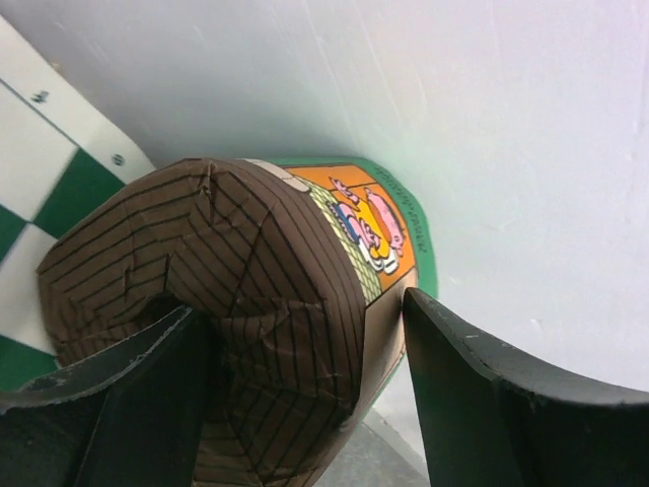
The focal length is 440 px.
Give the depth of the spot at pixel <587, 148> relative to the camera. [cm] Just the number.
15.9
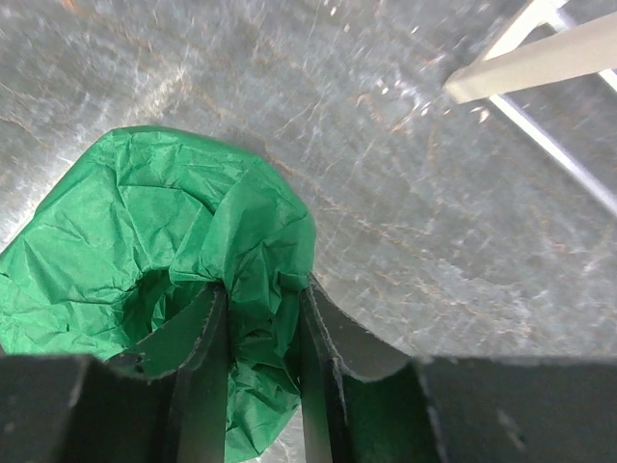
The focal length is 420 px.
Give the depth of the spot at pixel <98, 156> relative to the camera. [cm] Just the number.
11.6
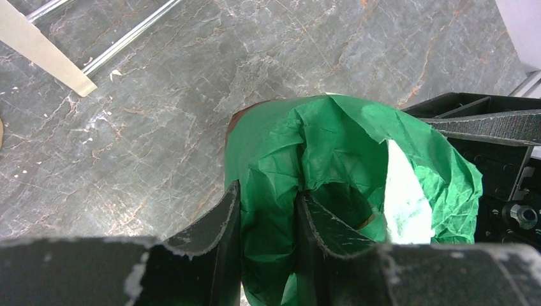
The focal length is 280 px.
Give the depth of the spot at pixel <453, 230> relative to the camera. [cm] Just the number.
11.8
